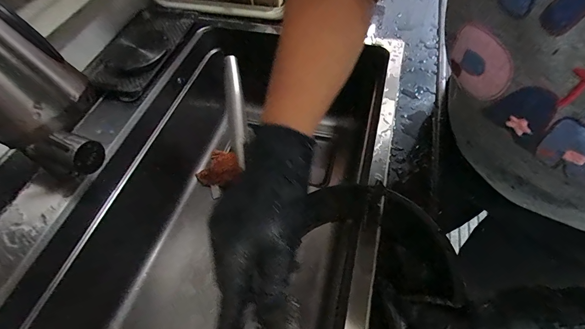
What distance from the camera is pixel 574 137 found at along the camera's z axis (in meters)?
0.190

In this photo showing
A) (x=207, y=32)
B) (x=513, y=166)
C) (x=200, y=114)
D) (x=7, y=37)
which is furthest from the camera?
(x=200, y=114)

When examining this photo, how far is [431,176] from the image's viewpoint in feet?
1.291

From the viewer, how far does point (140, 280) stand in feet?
1.682

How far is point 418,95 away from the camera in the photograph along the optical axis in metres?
0.470

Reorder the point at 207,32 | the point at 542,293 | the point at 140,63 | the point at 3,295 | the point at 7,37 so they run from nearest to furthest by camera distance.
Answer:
the point at 7,37 < the point at 542,293 < the point at 3,295 < the point at 140,63 < the point at 207,32

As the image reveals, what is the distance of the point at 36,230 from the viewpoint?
1.214 ft

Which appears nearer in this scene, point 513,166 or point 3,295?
point 513,166

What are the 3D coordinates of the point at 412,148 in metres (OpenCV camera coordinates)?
(0.162, -0.022, 0.416)

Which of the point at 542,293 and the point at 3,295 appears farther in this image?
the point at 3,295

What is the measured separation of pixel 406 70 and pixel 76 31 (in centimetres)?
53.5

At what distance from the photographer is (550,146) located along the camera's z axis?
0.210m

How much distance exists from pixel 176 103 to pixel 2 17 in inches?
16.79

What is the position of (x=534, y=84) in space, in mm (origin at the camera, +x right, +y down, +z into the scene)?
(153, -50, 194)

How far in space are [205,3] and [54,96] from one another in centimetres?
54.2

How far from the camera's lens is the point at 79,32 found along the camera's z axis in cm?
49.8

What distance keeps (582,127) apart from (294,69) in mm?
200

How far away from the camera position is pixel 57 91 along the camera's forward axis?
165 millimetres

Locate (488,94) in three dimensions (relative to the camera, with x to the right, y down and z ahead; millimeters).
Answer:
(144, -51, 225)

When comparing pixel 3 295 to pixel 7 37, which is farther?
pixel 3 295

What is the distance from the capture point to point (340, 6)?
27.4 centimetres

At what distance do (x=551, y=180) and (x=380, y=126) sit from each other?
0.724ft

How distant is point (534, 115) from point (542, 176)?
0.075 metres
